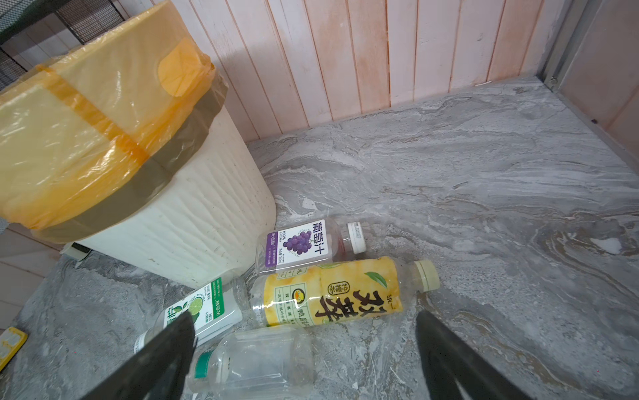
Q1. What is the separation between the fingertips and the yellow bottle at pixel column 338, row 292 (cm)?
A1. 15.9

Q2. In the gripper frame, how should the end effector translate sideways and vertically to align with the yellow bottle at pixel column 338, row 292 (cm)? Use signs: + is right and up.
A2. (3.9, -10.8)

